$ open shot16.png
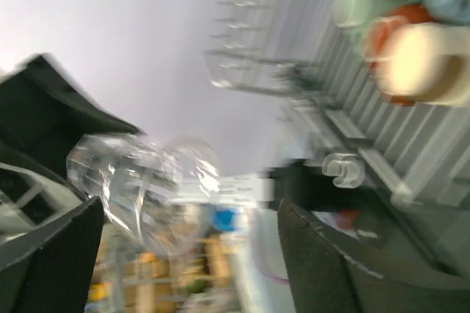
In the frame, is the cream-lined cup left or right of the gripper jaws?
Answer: Right.
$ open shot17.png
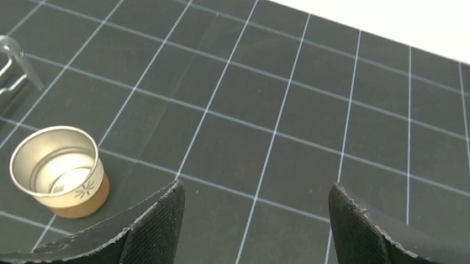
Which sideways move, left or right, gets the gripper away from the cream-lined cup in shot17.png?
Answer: Right.
